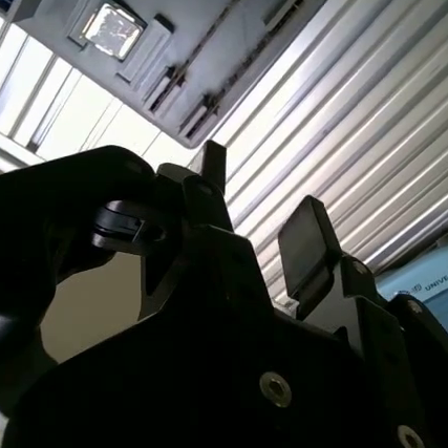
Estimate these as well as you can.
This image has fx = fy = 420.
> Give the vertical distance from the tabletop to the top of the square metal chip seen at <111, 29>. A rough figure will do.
17 millimeters.
